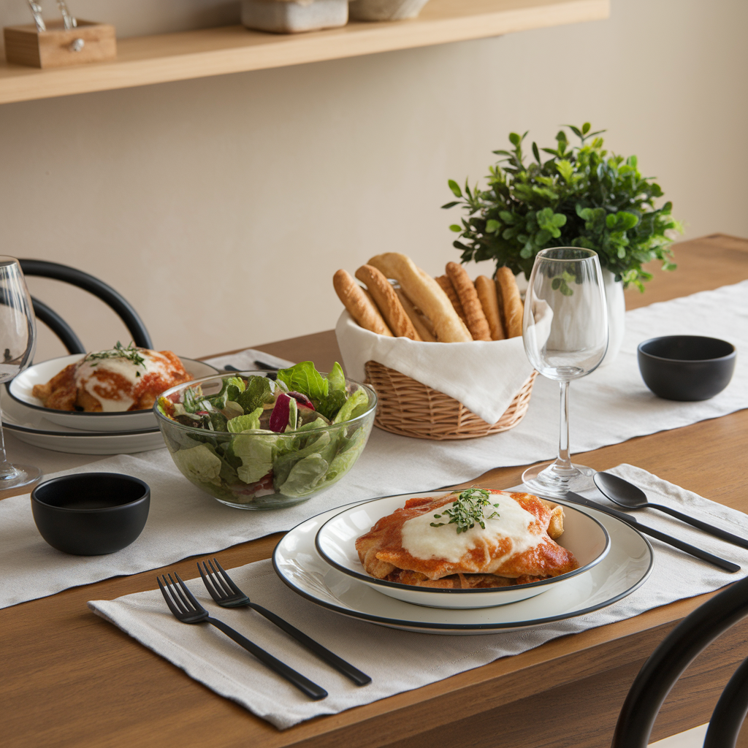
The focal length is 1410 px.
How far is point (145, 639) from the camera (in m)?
1.037
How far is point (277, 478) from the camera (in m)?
1.208
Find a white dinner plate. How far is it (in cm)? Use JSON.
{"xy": [489, 619], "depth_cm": 101.6}
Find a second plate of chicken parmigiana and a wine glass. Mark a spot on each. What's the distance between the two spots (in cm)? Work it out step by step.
Second plate of chicken parmigiana: pixel (462, 547), depth ≈ 102.8 cm
Wine glass: pixel (565, 345), depth ≈ 124.4 cm
Offset in the image plane ≈ 18.3 cm
Depth offset = 124.4 - 102.8 = 21.6 cm
Distance = √(offset in the image plane² + depth offset²) = √(18.3² + 21.6²) = 28.3 cm
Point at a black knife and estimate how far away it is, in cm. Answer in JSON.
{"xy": [652, 532], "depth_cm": 115.8}
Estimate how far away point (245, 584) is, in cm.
110.8
